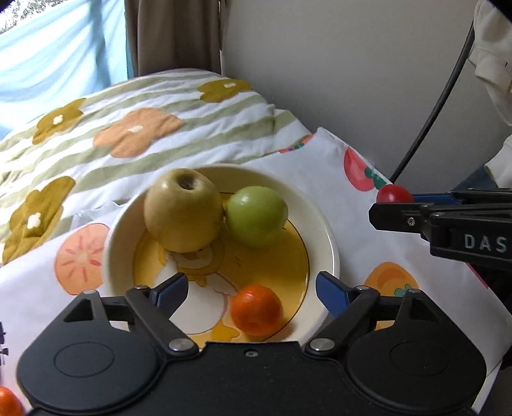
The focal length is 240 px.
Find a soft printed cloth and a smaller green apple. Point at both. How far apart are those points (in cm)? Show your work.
Soft printed cloth: pixel (320, 160), depth ≈ 31.9 cm
Smaller green apple: pixel (256, 216), depth ≈ 19.4 cm
Gap in the image plane ≈ 12.4 cm
Depth gap = 31.9 − 19.4 = 12.5 cm
Distance = √(gap in the image plane² + depth gap²) = √(12.4² + 12.5²) = 17.6 cm
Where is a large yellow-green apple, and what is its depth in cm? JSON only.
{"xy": [182, 212], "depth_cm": 18.0}
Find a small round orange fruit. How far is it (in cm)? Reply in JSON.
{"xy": [257, 309], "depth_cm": 14.9}
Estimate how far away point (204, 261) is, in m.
0.21
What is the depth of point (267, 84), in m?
0.97
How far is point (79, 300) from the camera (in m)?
0.08
